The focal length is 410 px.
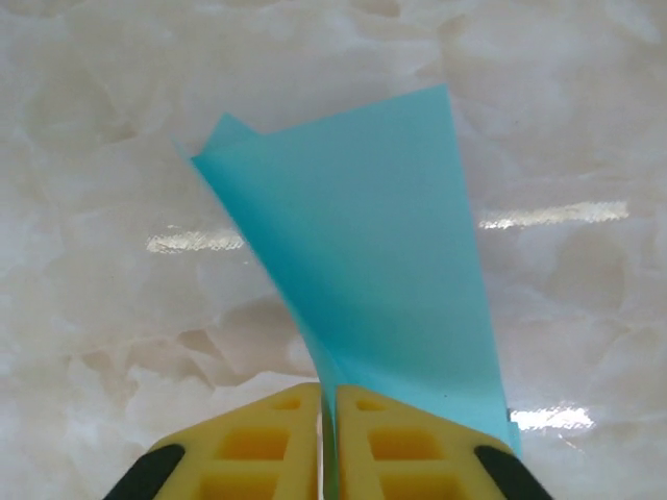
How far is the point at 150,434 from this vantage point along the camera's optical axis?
0.142m

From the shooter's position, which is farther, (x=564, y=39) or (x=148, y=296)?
(x=148, y=296)

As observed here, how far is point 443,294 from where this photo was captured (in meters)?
0.122

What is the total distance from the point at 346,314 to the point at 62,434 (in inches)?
4.45

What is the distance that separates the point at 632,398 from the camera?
0.123m

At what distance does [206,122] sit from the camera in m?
0.124

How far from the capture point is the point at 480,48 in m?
0.114

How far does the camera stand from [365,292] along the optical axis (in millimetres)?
124

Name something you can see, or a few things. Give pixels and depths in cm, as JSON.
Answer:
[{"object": "paper plane", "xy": [375, 281], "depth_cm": 12.4}]

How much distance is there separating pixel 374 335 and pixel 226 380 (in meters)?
0.052

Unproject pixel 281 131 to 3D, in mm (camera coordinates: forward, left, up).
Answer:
(122, 13, 36)

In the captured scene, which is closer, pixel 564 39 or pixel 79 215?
pixel 564 39

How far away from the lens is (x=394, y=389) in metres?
0.126

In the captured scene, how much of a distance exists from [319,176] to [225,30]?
0.051 metres

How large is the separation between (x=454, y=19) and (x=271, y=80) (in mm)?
55

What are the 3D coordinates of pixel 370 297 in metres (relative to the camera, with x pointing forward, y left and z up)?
(0.124, -0.013, -0.013)

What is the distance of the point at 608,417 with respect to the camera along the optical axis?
4.89 inches
